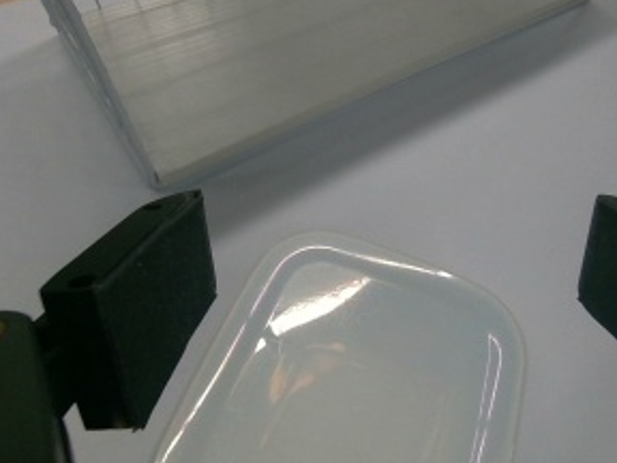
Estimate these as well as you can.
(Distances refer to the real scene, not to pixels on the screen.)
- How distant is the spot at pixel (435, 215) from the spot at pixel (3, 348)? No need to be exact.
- about 24 centimetres
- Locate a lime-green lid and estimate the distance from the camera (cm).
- I'd need a view that shows the lime-green lid, and this one doesn't.
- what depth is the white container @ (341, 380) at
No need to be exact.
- about 23 centimetres
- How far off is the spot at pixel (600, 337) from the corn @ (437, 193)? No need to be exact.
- The camera can't see the corn from here.
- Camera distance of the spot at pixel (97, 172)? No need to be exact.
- about 29 centimetres
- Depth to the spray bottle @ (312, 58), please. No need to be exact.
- I can't find the spray bottle in this picture.
